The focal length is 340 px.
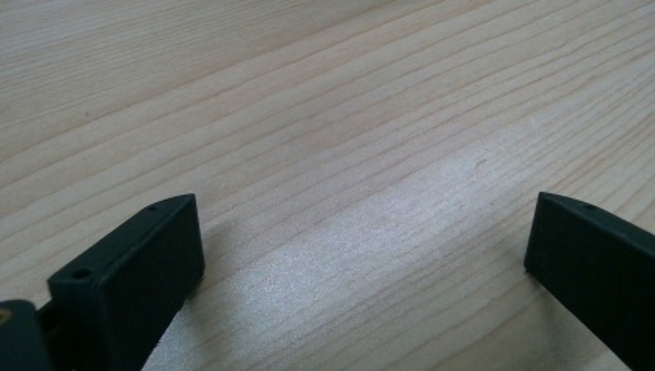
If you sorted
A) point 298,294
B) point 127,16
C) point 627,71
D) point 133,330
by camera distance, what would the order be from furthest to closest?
point 127,16 > point 627,71 > point 298,294 > point 133,330

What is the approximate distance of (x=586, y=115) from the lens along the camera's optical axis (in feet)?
0.511

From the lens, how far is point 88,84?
166 mm

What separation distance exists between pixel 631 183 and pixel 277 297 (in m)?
0.153

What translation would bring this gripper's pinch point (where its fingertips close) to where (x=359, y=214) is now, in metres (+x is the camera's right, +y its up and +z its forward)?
(0.003, -0.004, 0.021)

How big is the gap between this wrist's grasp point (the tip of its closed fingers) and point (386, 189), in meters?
0.030

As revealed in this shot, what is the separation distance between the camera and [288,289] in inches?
4.77

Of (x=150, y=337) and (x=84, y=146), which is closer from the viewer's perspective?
(x=150, y=337)

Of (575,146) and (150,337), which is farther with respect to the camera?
(575,146)

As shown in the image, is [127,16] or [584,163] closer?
[584,163]

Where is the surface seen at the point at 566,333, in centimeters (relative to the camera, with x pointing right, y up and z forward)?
(8.2, -5.1, 11.5)

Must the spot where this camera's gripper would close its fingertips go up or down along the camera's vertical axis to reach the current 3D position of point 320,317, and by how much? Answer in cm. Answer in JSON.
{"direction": "down", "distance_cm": 3.9}

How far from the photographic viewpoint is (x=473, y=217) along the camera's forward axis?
13.4cm

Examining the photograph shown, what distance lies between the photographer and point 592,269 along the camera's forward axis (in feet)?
0.250

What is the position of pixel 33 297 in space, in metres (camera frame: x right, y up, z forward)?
(-0.105, -0.040, 0.119)

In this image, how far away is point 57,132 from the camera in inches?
6.01

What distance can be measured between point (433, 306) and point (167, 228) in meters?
0.091

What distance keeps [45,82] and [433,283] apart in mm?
205

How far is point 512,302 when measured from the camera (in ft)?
0.391

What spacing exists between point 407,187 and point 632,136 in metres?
0.108

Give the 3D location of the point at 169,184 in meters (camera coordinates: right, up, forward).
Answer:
(-0.066, 0.001, 0.140)

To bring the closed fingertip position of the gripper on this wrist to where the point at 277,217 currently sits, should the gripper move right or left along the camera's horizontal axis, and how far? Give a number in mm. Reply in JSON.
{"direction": "left", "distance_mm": 30}

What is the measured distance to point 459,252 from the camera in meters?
0.128

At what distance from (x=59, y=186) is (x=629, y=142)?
0.249m

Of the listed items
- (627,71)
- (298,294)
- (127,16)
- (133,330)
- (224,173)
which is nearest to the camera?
(133,330)

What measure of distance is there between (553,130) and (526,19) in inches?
2.94

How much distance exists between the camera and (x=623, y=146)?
0.149 meters
